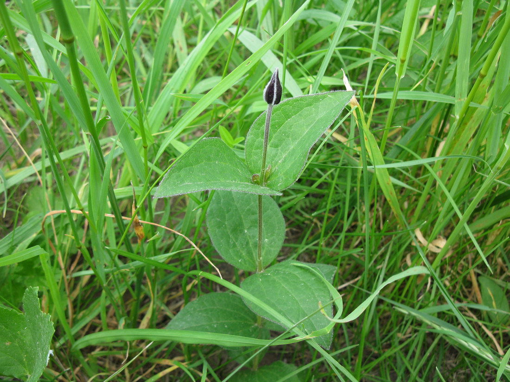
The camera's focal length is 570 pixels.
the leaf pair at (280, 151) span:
0.11 m.
